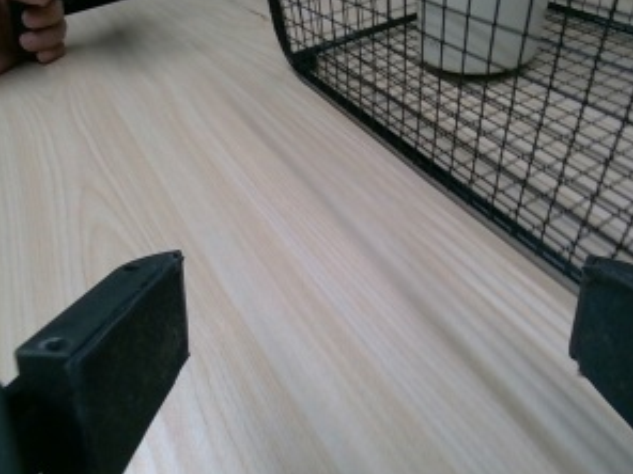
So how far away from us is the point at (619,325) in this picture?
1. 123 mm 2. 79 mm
2
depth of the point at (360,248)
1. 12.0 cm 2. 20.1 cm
2
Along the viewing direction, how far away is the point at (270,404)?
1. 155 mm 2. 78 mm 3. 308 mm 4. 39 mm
1
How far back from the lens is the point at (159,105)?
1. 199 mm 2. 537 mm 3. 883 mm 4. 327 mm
4
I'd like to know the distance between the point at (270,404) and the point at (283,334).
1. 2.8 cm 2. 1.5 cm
1
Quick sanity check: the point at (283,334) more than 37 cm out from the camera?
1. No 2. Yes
1
